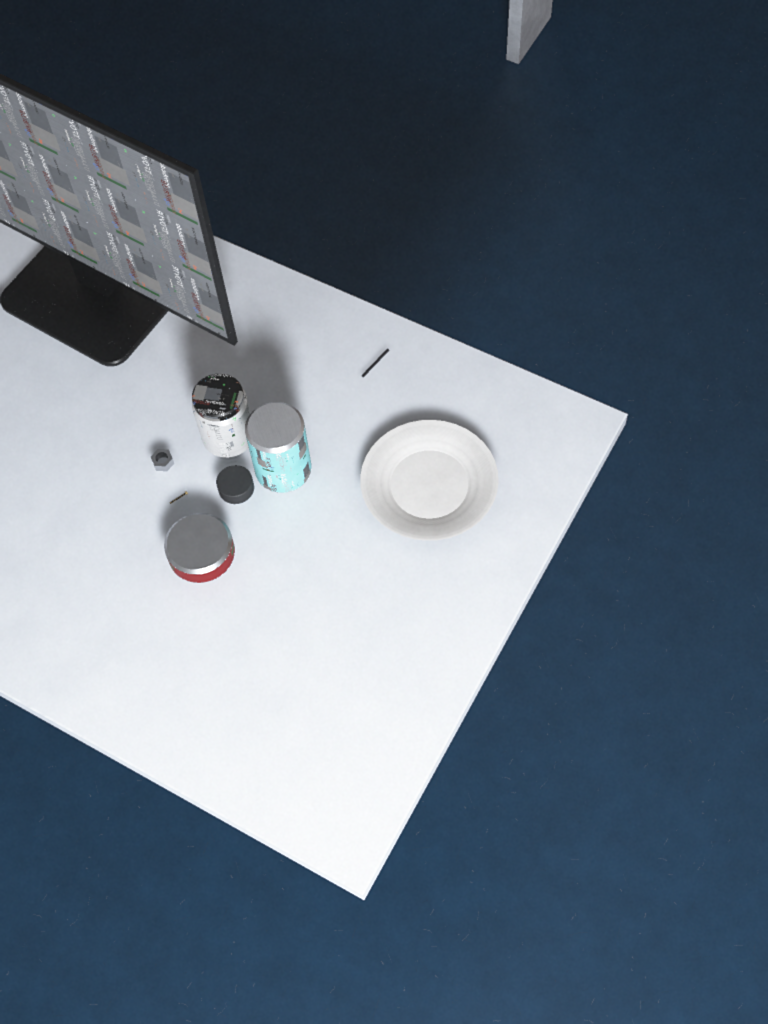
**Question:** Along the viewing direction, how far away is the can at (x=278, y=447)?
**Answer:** 164 cm

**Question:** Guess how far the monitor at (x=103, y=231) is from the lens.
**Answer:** 170 cm

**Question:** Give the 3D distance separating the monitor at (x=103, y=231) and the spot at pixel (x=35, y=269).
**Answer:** 25 cm

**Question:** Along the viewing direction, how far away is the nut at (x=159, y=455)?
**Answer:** 176 cm

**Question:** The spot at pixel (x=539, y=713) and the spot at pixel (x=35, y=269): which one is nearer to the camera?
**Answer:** the spot at pixel (x=35, y=269)

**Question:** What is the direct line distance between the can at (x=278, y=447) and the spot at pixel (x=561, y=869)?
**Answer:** 116 cm

